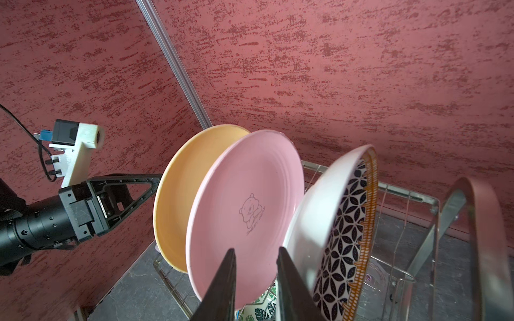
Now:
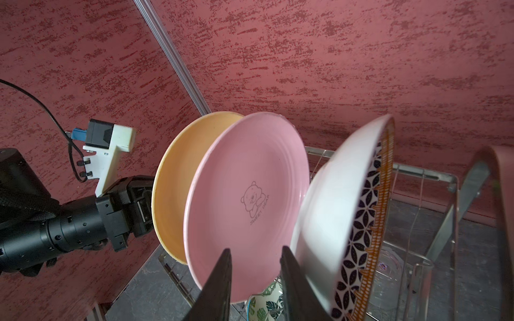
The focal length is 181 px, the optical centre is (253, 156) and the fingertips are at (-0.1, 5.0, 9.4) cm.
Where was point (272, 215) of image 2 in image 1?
[267, 226]
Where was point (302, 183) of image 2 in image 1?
[296, 197]
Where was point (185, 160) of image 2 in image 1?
[187, 170]
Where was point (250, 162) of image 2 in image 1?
[250, 173]
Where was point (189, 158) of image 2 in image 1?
[191, 167]
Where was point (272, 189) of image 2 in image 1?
[268, 201]
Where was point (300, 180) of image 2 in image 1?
[295, 194]
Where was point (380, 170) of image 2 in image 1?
[367, 189]
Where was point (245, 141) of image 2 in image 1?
[247, 154]
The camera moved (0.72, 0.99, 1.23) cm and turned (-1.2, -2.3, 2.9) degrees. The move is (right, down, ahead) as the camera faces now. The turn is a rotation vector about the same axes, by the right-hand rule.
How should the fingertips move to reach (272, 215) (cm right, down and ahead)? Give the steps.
Match in image 1: (267, 226)
Lens distortion: small
Without the rotation = (267, 226) rotated by (1.2, 2.3, -2.9) degrees = (278, 221)
Disparity in x = 278 - 272 = 6 px, too small to triangulate
Depth ≈ 24.8 cm
Right of the camera ≈ 2.5 cm
Down from the camera ≈ 7.7 cm
Offset = (right, down, depth) - fingertips = (2.5, 7.7, 24.8) - (-0.1, 5.0, 9.4) = (2.6, 2.7, 15.4) cm
Between the fingers? no
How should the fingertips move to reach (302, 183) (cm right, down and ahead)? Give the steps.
Match in image 1: (296, 197)
Lens distortion: small
Without the rotation = (296, 197) rotated by (1.2, 2.3, -2.9) degrees = (305, 191)
Disparity in y = 191 - 183 = 8 px, too small to triangulate
Depth ≈ 27.0 cm
Right of the camera ≈ 7.2 cm
Down from the camera ≈ 3.9 cm
Offset = (right, down, depth) - fingertips = (7.2, 3.9, 27.0) - (-0.1, 5.0, 9.4) = (7.3, -1.1, 17.6) cm
Between the fingers? no
